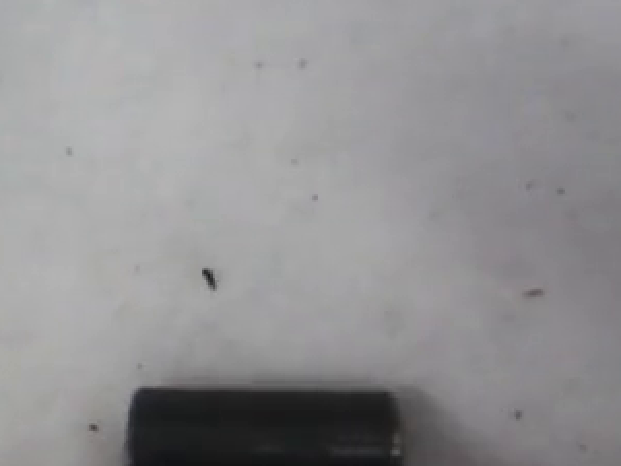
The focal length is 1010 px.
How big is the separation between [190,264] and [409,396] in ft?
0.111

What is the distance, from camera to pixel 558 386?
0.134m

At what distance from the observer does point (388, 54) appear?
0.432 feet

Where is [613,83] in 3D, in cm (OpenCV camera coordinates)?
(3.7, -1.8, 13.1)

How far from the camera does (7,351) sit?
13.8 cm

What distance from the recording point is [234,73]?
133mm

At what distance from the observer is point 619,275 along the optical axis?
0.435 ft

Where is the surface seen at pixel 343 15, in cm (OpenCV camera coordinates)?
(0.4, -2.8, 13.2)

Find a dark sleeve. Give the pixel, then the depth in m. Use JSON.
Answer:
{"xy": [267, 452], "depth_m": 0.122}

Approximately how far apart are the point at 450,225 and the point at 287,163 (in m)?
0.022

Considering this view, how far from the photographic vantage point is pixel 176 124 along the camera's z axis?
0.134 metres

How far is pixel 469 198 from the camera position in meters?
0.133

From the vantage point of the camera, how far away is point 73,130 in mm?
135

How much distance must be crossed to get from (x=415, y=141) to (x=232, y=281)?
30 mm
